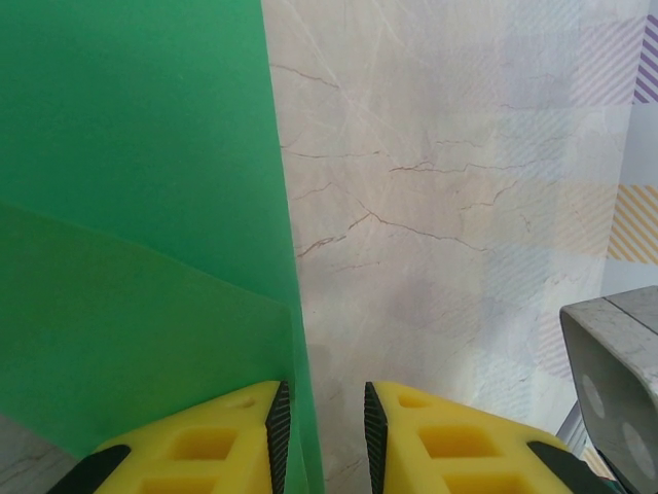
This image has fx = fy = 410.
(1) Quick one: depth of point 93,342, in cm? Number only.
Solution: 7.0
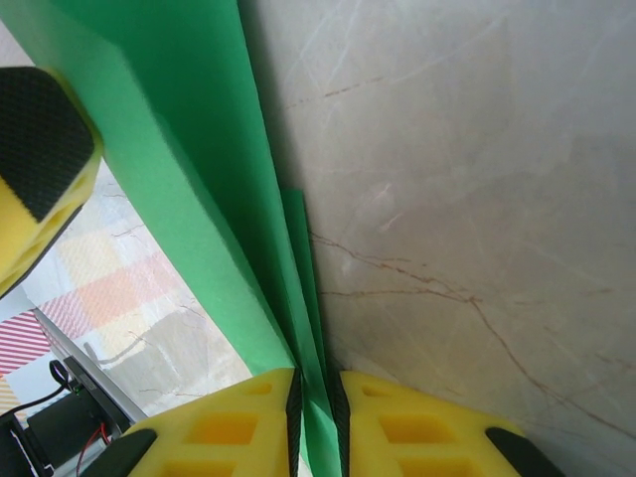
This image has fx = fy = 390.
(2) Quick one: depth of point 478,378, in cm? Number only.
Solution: 6.4
